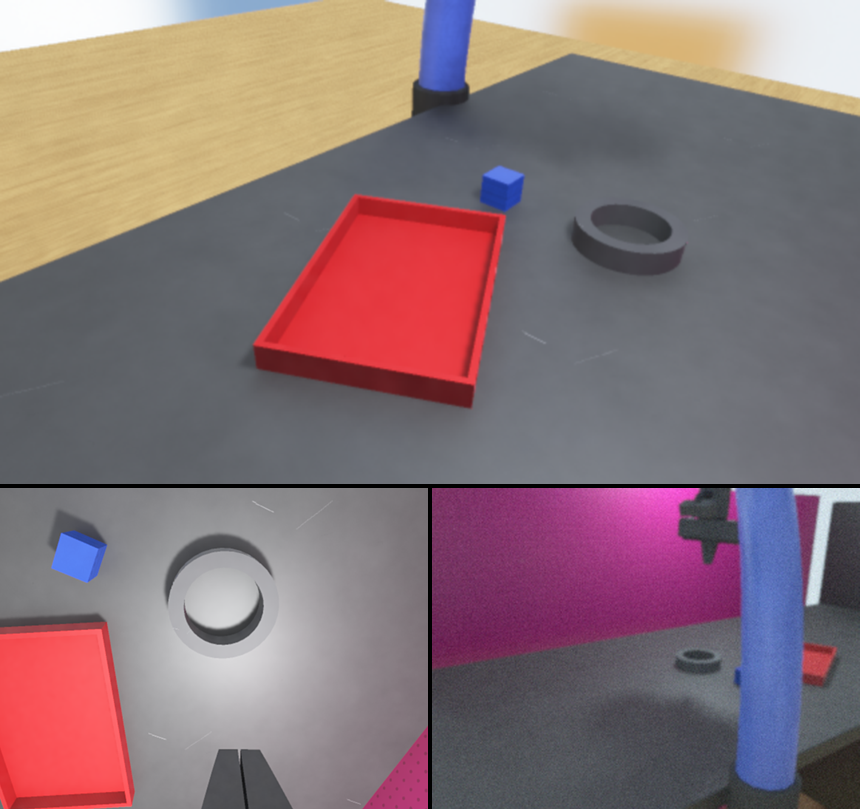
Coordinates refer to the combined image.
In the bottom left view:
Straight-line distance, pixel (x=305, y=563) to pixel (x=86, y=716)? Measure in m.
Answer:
0.289 m
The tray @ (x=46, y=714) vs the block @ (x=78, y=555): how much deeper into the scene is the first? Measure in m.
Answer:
0.094 m
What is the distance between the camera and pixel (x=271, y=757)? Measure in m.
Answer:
0.423 m
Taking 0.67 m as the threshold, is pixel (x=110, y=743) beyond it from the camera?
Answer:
No
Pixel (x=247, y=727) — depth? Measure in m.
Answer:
0.404 m
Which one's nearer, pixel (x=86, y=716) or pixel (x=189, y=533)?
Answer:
Pixel (x=189, y=533)
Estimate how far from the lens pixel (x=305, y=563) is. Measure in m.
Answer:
0.331 m
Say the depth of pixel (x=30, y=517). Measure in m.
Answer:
0.302 m
